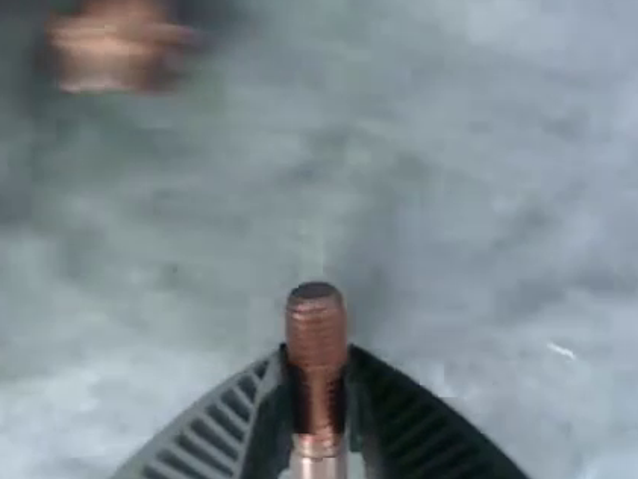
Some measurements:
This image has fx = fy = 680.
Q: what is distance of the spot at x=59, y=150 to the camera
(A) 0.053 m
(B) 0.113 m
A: B
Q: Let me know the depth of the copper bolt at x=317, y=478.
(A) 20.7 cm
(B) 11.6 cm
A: B
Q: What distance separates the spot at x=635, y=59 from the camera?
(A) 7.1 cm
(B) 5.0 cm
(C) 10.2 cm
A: C
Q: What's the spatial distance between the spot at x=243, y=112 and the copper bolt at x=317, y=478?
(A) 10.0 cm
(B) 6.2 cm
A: B
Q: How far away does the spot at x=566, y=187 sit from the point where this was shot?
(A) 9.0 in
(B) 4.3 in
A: B
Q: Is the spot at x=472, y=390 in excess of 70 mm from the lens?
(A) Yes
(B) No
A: A
